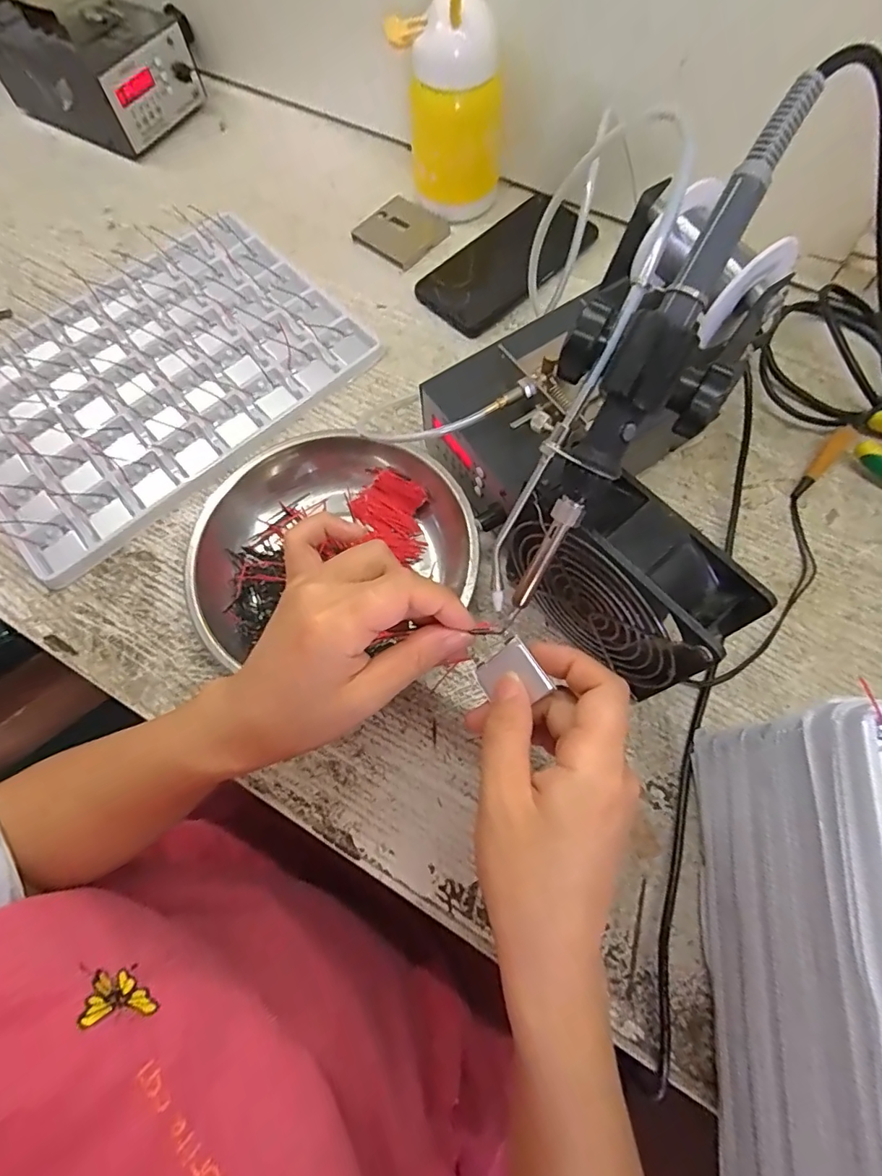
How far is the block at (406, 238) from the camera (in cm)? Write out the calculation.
Edges: (351, 236), (450, 226)
Actual span ≈ 9.2 cm
Apparent span = √((450 − 351)² + (236 − 226)²) = 100 px
Focal length ≈ 530 px
Distance from the camera = focal length × actual span ÷ apparent span = 530 × 9.2 ÷ 100 = 48.8 cm
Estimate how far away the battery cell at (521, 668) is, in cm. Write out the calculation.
Edges: (494, 652), (535, 704)
Actual span ≈ 3.1 cm
Apparent span = √((535 − 494)² + (704 − 652)²) = 66 px
Distance from the camera = focal length × actual span ÷ apparent span = 530 × 3.1 ÷ 66 = 24.9 cm
